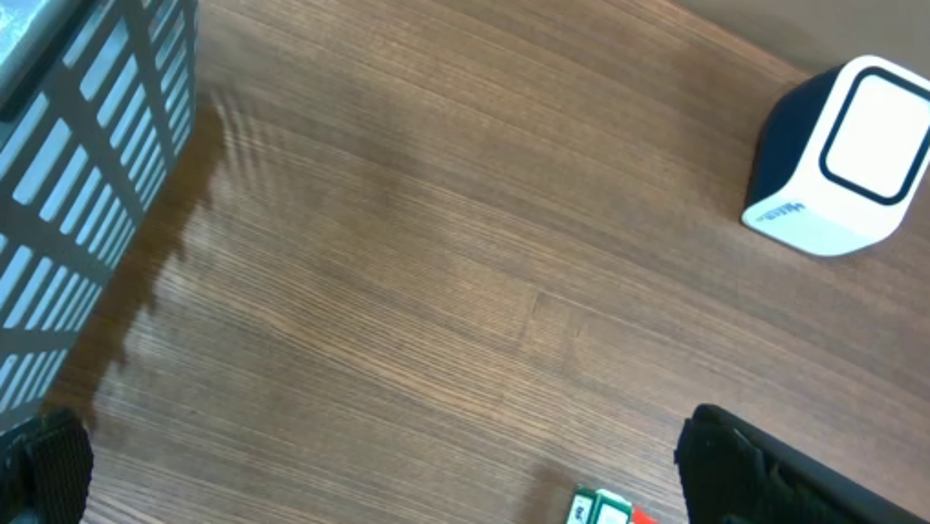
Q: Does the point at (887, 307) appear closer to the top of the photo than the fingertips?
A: Yes
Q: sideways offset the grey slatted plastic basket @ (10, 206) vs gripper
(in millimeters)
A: Left: 102 millimeters
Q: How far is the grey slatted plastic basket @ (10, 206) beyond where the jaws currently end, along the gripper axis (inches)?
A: 3.0 inches
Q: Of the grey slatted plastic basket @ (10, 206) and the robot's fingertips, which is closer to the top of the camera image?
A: The grey slatted plastic basket @ (10, 206)
